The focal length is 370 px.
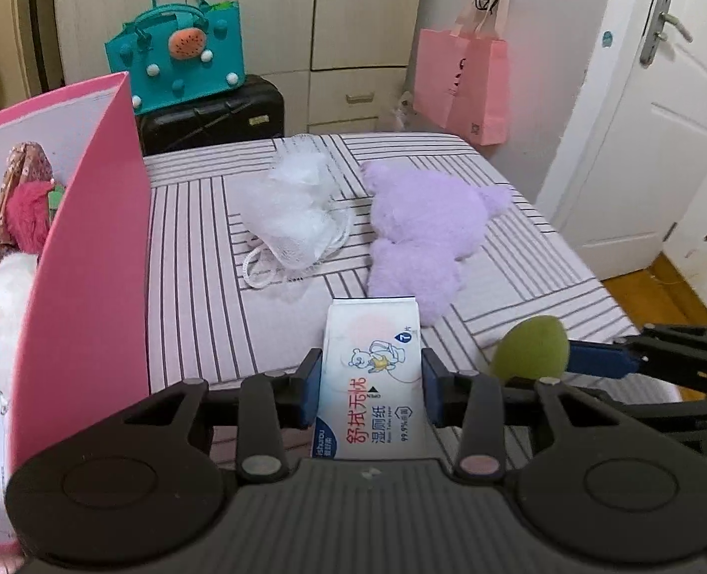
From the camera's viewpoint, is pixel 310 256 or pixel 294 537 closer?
pixel 294 537

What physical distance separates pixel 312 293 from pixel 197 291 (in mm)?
73

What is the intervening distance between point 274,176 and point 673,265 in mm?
1752

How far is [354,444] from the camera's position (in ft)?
0.404

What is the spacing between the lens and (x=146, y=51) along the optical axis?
0.574 metres

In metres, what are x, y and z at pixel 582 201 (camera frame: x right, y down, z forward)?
(0.598, -0.220, 0.825)

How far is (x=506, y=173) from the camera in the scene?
84.5cm

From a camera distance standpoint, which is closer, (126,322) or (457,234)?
(126,322)

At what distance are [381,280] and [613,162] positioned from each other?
0.889 m

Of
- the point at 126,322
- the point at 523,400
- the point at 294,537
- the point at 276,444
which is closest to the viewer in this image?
the point at 294,537

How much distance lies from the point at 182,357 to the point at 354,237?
14.6 centimetres

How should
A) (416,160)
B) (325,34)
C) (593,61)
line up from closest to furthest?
(416,160), (593,61), (325,34)

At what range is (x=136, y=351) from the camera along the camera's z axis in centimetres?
16.7

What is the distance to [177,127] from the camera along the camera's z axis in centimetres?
70.9

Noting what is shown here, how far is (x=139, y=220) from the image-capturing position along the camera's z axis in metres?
0.223

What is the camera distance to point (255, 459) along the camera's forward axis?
0.208 ft

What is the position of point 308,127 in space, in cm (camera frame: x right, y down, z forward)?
(-15.0, -51.5, 112.4)

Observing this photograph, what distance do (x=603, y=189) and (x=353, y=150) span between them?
817 millimetres

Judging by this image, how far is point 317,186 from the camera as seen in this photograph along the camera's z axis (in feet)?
0.715

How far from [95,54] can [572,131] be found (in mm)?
1155

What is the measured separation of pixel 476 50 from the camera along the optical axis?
27.99 inches

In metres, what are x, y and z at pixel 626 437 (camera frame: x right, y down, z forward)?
(0.056, 0.032, 0.057)
